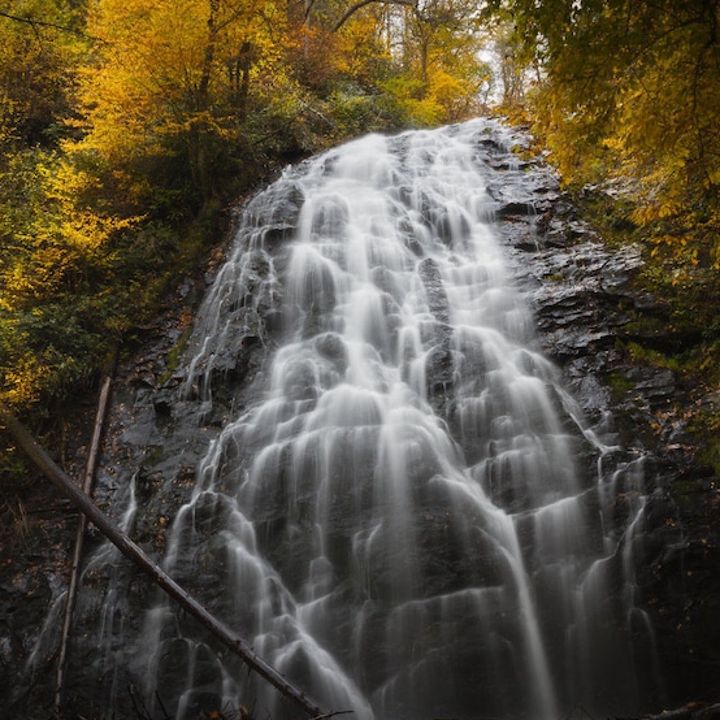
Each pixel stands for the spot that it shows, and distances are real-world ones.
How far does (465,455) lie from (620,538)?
6.50ft

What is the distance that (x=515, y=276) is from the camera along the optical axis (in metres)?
9.50

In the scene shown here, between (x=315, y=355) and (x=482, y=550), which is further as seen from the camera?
(x=315, y=355)

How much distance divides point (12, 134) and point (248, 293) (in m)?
9.05

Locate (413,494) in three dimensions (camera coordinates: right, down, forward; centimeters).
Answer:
(67, 167, 651)

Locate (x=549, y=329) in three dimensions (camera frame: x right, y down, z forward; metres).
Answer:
(2.96, -0.47, 8.27)

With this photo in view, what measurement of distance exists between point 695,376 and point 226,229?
370 inches

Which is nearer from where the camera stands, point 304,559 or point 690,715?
point 690,715

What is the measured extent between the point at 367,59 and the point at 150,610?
75.1 ft

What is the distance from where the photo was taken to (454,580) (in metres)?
5.74

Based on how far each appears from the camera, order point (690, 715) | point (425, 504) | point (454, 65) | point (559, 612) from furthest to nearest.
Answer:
point (454, 65) → point (425, 504) → point (559, 612) → point (690, 715)

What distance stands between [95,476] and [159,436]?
1.04 meters

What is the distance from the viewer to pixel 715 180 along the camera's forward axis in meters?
4.46

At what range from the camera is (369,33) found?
22563 mm

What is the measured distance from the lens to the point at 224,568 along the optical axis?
6265 millimetres

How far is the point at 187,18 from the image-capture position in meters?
10.3

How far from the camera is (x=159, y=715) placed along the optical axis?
212 inches

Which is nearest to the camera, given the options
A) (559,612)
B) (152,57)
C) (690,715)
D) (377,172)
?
(690,715)

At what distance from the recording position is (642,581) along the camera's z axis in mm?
5320

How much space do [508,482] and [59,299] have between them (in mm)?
8421

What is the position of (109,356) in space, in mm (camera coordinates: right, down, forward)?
(-4355, -53, 9070)

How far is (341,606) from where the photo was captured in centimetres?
580
